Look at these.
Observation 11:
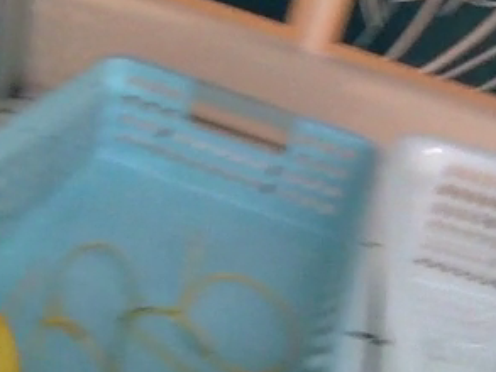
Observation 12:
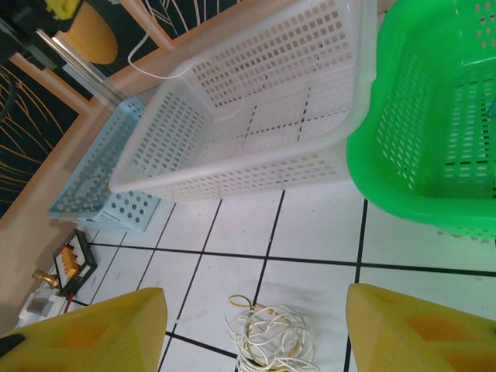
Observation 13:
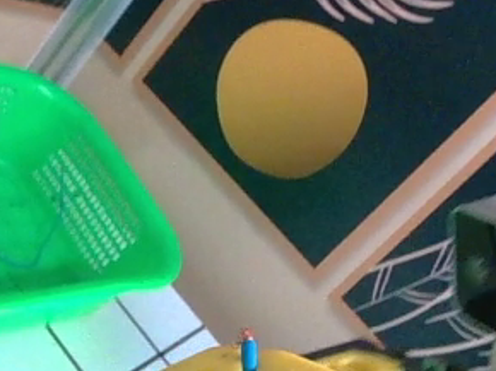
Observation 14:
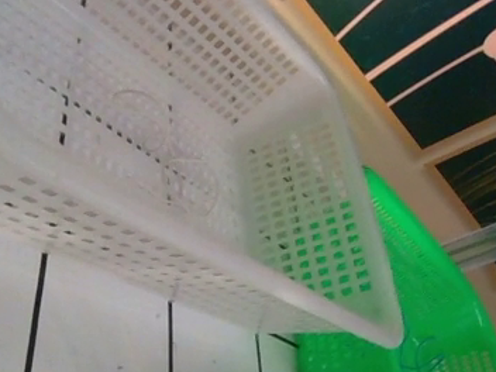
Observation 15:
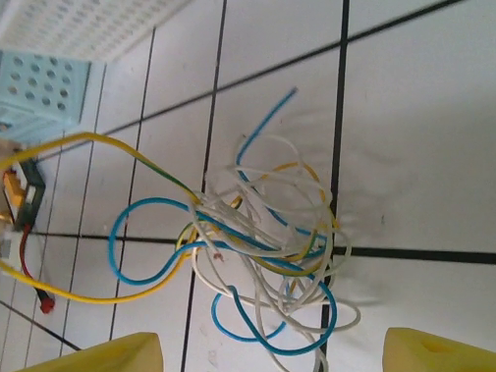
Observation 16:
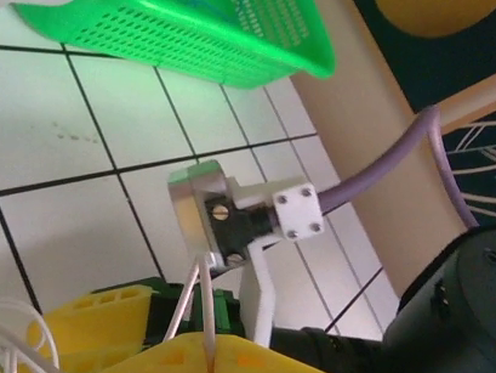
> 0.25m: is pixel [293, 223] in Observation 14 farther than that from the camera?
Yes
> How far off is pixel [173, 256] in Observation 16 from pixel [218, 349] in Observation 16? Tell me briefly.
Just about 0.276m.
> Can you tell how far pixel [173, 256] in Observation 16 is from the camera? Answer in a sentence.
It's about 0.353m away.
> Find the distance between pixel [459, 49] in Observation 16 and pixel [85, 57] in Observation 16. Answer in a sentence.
That's roughly 0.495m.
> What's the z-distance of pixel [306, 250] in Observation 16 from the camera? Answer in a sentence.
I'd say 0.517m.
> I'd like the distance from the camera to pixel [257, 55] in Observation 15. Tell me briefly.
0.236m or so.
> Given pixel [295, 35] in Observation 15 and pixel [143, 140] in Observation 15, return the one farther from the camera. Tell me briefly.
Farther: pixel [143, 140] in Observation 15
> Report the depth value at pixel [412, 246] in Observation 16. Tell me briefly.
Maybe 0.704m.
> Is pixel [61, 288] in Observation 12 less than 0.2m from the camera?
No
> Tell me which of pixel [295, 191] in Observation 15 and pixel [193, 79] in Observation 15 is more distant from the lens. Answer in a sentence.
The more distant is pixel [193, 79] in Observation 15.
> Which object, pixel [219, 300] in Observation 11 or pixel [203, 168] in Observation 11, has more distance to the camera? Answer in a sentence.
Pixel [203, 168] in Observation 11 is farther.
